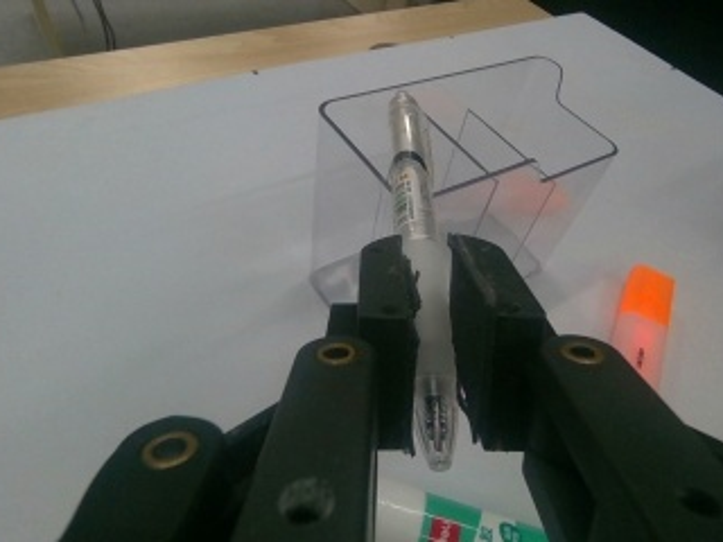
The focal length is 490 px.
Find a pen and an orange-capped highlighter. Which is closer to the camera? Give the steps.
Pen: at (412, 170), depth ≈ 12.5 cm
Orange-capped highlighter: at (638, 337), depth ≈ 24.6 cm
Depths: 12.5 < 24.6
Closer: pen
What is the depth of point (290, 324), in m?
0.240
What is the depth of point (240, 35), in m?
0.453
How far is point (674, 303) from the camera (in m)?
0.286
